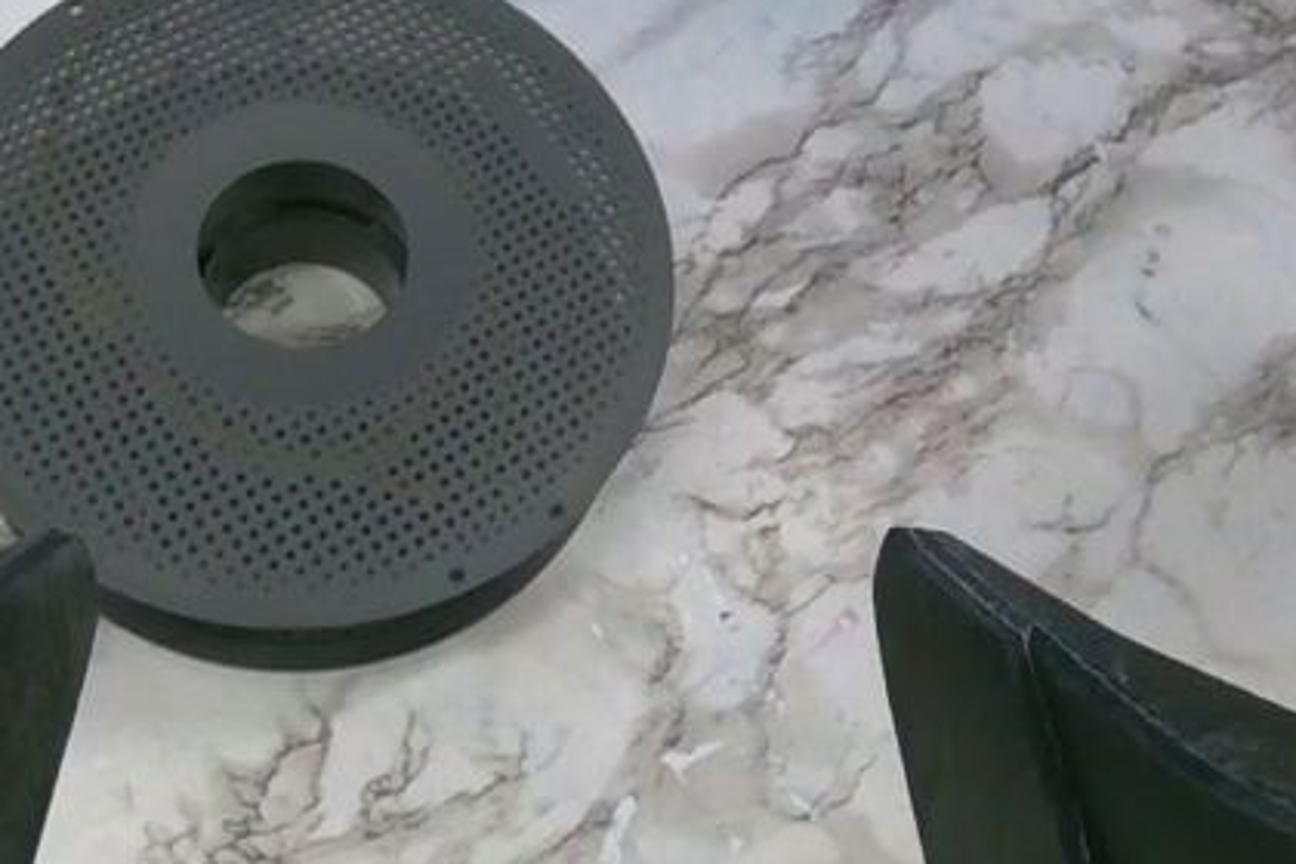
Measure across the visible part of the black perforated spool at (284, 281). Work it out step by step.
Physical size ≈ 19.9 cm
Edge pixels: (24, 30), (557, 545)
Apparent size = √((557 − 24)² + (545 − 30)²) = 741 px
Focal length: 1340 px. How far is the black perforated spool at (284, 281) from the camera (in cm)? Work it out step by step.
Depth = focal length × physical size / apparent size = 1340 × 19.9 / 741 = 36.0 cm
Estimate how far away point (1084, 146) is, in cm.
49.0
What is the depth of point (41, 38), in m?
0.360
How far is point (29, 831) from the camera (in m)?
0.126
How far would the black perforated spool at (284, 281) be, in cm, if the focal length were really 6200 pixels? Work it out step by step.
Depth = focal length × physical size / apparent size = 6200 × 19.9 / 741 = 166.5 cm
